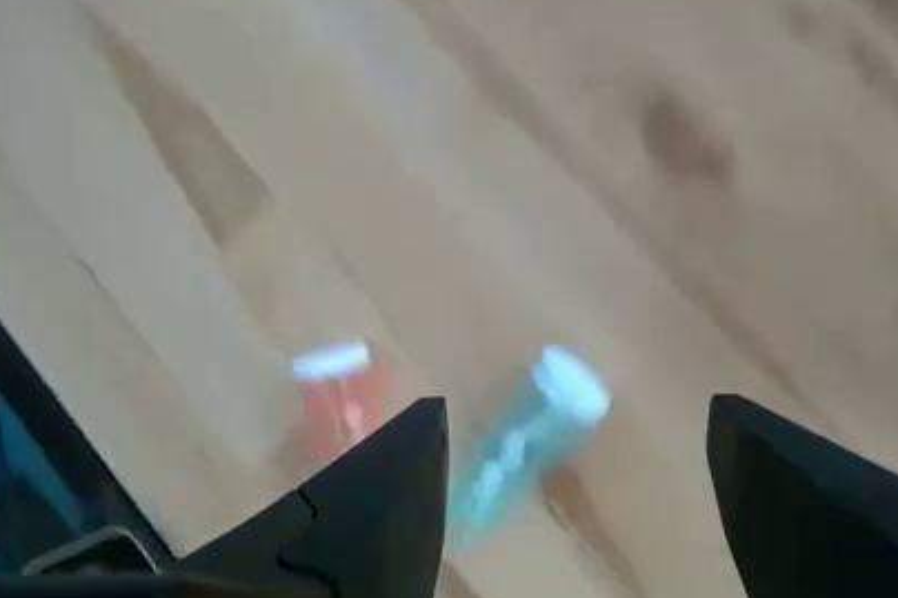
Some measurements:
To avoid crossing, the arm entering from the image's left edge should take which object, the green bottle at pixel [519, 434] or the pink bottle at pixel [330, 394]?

the pink bottle

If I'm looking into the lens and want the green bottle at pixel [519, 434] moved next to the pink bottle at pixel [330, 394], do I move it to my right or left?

right

